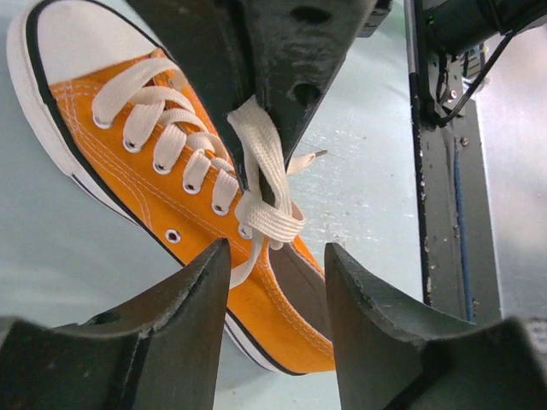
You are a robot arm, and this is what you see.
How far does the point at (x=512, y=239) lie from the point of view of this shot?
Close to 444 mm.
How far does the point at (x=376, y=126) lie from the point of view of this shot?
Close to 352 mm.
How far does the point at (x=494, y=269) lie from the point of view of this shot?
Close to 405 mm.
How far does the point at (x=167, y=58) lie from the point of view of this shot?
Close to 186 mm.
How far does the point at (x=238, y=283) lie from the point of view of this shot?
Close to 169 mm.
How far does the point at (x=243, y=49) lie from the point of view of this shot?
Close to 89 mm.
